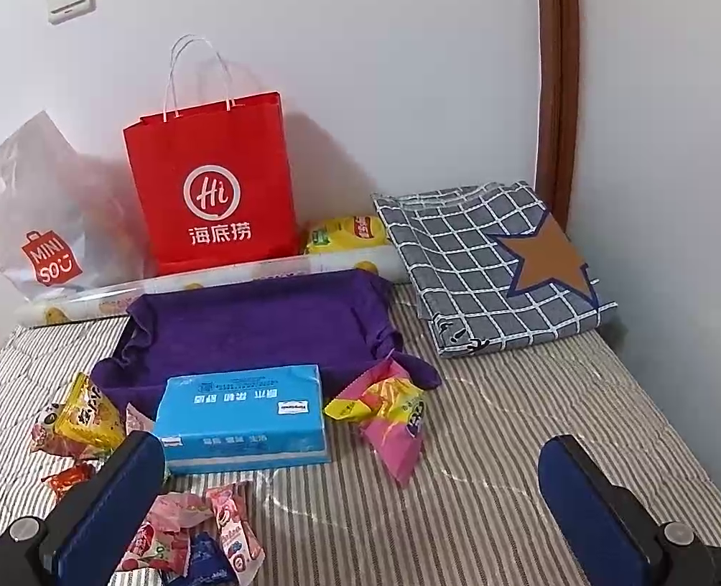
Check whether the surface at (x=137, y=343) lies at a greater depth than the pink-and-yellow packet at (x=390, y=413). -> Yes.
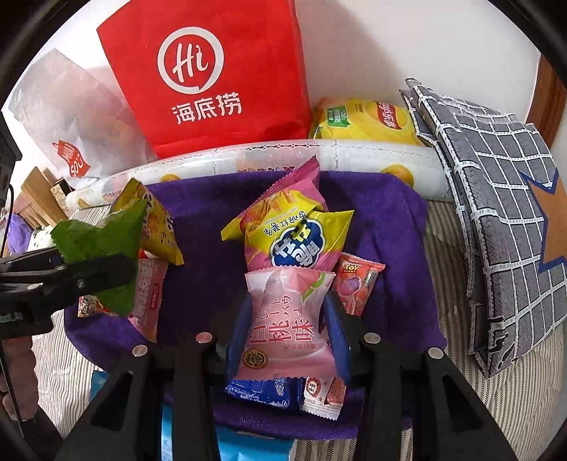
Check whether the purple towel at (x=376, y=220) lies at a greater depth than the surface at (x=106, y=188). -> No.
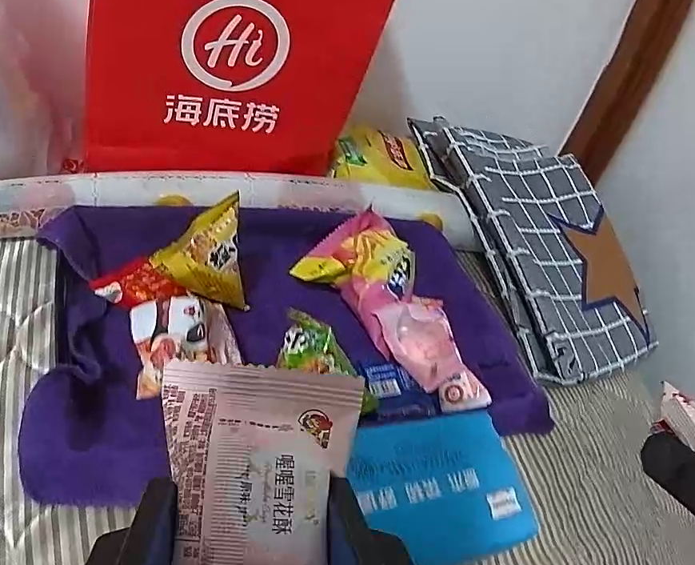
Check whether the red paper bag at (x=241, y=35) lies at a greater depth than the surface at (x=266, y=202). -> No.
